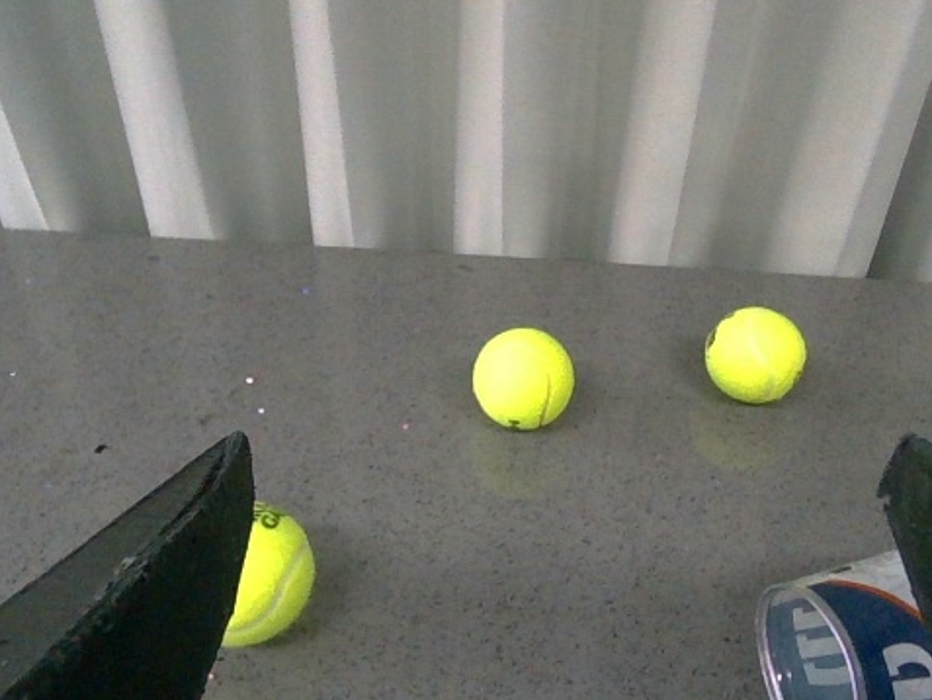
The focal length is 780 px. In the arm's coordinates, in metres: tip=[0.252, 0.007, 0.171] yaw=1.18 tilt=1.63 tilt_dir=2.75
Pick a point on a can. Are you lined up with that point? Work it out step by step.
Can: at (856, 685)
Going straight down, the gripper lands: below the image
Offset right in the image ~ 0.135 m
Offset up in the image ~ 0.117 m
Image right, in the arm's axes = (cos(yaw), sin(yaw)) = (cos(1.18), sin(1.18)) = (0.381, 0.925)
Image up, in the arm's axes = (-sin(yaw), cos(yaw)) = (-0.925, 0.381)
Move = offset right * image right + offset up * image up = 0.135 * (0.381, 0.925) + 0.117 * (-0.925, 0.381) = (-0.057, 0.169) m
Goal = tip + move = (0.252, 0.007) + (-0.057, 0.169) = (0.195, 0.176) m
Distance to move = sqrt((-0.057)**2 + 0.169**2) = 0.178 m
Lined up (within 0.02 m)? 0.178 >= 0.02, so no
